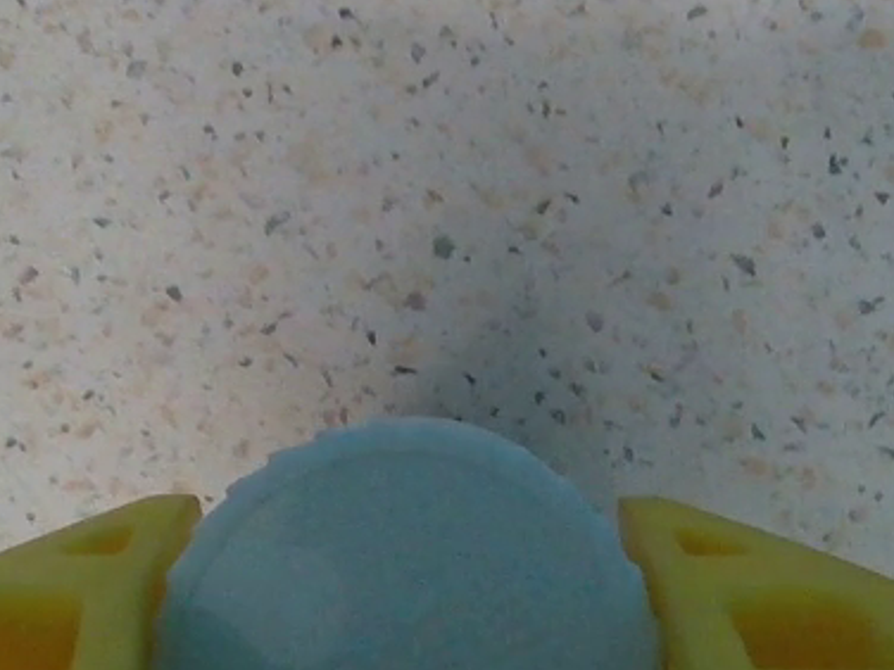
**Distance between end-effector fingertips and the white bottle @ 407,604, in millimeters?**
about 21 millimeters

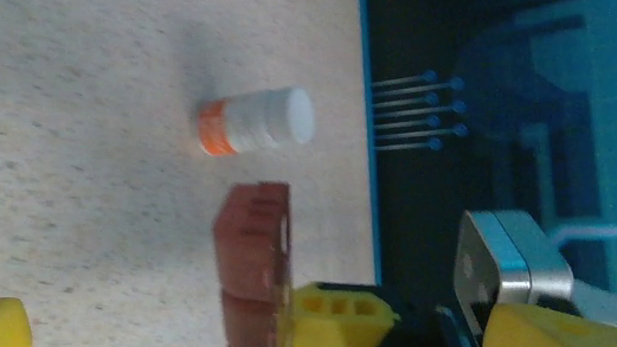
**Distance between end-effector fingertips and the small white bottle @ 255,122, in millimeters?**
about 237 millimeters

